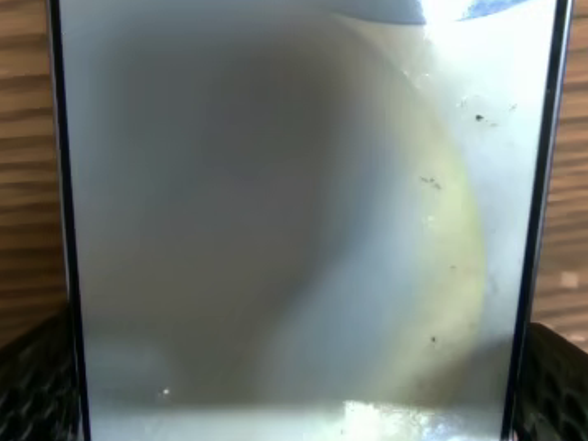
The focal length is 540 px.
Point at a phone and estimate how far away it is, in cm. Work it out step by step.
Pixel: (312, 9)
Edge pixels: (60, 156), (550, 156)
Span in pixels = 550 - 60 = 490 px
Physical span ≈ 7.6 cm
Distance from the camera = focal length · physical span / span in pixels = 540 · 7.6 / 490 = 8.4 cm
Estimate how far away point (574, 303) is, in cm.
10.1
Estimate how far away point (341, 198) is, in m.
0.084
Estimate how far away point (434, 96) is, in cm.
8.1
